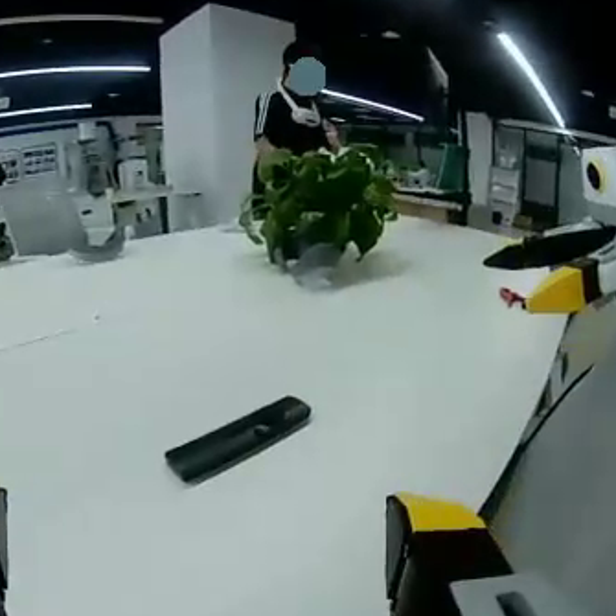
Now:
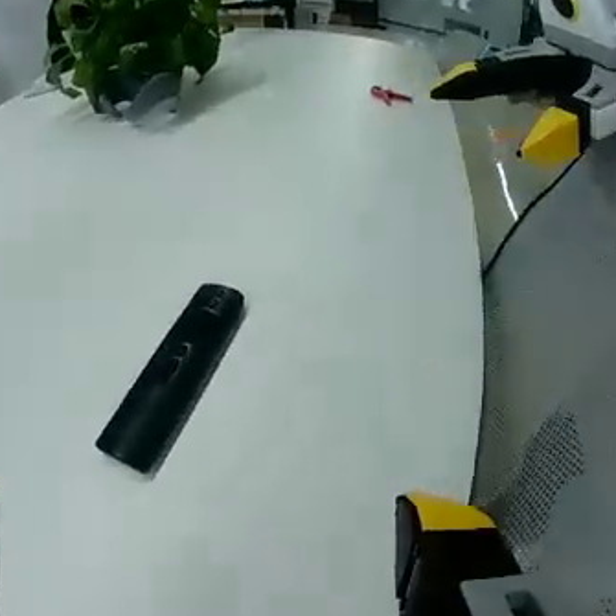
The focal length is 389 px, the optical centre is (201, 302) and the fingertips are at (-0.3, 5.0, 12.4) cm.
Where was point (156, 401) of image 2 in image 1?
[220, 447]
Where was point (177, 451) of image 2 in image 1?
[220, 479]
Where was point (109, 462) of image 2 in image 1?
[166, 469]
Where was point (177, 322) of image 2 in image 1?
[258, 411]
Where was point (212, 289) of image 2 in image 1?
[291, 400]
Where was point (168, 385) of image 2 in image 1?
[232, 441]
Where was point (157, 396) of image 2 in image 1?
[221, 444]
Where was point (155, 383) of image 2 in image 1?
[223, 437]
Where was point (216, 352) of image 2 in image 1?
[276, 436]
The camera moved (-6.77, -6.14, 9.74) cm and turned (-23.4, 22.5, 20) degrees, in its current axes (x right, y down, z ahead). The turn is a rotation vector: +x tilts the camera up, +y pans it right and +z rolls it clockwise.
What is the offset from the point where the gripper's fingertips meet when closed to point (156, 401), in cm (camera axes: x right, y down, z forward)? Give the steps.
In image 1: (220, 447)
Lens distortion: small
With the camera's turn undone = (220, 447) rotated by (23.4, -22.5, -20) degrees = (88, 298)
Parallax in y = 298 − 401 = -103 px
Pixels from centre = 298 − 302 = -4 px
Depth = (focal length × move down − pixels from centre × move ahead) / parallax = (389 × (-6.14) − (-4) × 9.74) / (-103) = (-2388.46 − (-38.96)) / (-103) = -2349.5 / (-103) = 22.8 cm
Right of the camera = (x − centre x) × depth / focal length = (156 − 201) × 22.8 / 389 = -2.6 cm
Down from the camera = (y − centre y) × depth / focal length = (401 − 302) × 22.8 / 389 = 5.8 cm
Offset = (right, down, depth) − fingertips = (-2.6, 5.8, 22.8) − (-0.3, 5.0, 12.4) = (-2.3, 0.8, 10.4) cm
Would the fingertips close on that exact spot? no
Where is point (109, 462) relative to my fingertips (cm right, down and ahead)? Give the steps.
In image 1: (166, 469)
Lens distortion: large, but it mostly cancels out here
With the camera's turn undone = (166, 469) rotated by (23.4, -22.5, -20) degrees = (45, 338)
Parallax in y = 338 − 462 = -124 px
Pixels from centre = 338 − 302 = 36 px
Depth = (focal length × move down − pixels from centre × move ahead) / parallax = (389 × (-6.14) − 36 × 9.74) / (-124) = (-2388.46 − 350.64) / (-124) = -2739.1 / (-124) = 22.1 cm
Right of the camera ≈ -5.7 cm
Down from the camera ≈ 9.8 cm
Offset = (right, down, depth) − fingertips = (-5.7, 9.8, 22.1) − (-0.3, 5.0, 12.4) = (-5.4, 4.8, 9.7) cm
Would the fingertips close on that exact spot? no
